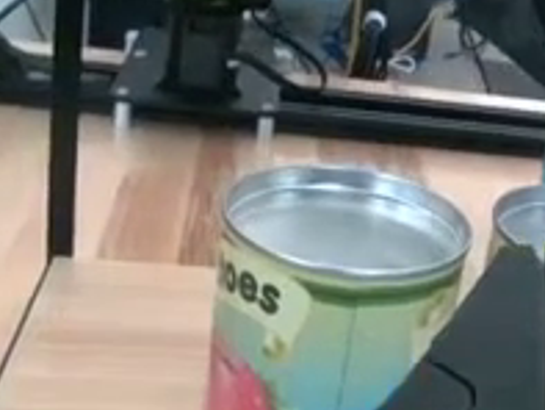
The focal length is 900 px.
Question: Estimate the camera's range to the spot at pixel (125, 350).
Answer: 35.8 cm

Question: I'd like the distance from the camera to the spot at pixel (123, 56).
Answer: 82.7 cm

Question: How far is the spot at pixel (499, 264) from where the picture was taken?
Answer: 9.6 cm

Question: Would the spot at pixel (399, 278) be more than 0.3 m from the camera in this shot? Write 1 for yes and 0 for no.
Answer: 0

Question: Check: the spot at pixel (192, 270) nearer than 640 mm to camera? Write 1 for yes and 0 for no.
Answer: 1

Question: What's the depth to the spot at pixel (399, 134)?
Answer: 74.3 cm

